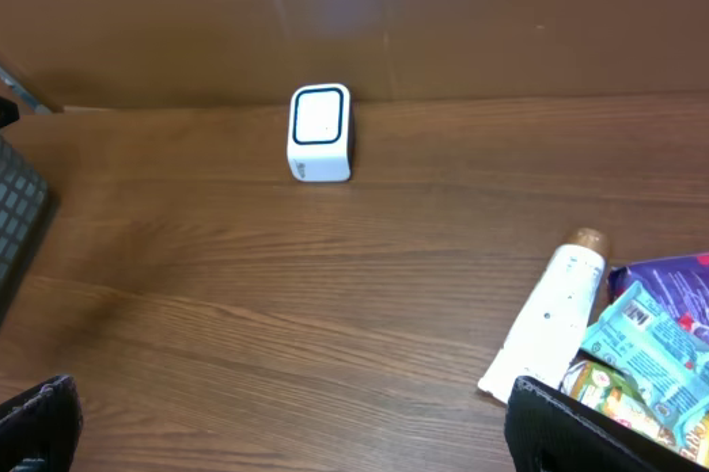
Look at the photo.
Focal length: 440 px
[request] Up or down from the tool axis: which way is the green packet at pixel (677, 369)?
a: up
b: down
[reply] b
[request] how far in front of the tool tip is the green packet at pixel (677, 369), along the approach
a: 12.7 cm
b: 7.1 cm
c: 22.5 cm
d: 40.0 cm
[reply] c
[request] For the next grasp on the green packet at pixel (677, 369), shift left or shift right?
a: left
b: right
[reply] b
